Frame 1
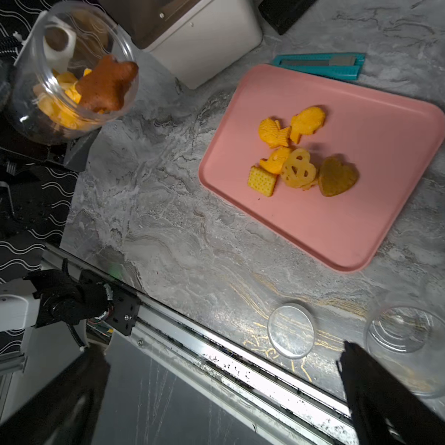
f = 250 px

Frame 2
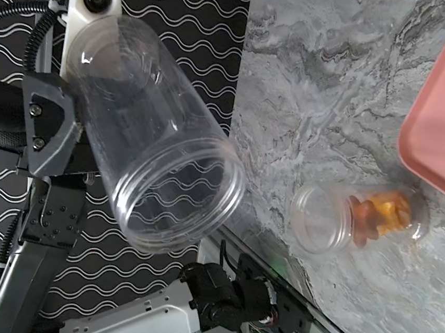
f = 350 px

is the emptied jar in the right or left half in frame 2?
right

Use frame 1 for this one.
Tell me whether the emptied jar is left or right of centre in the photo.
left

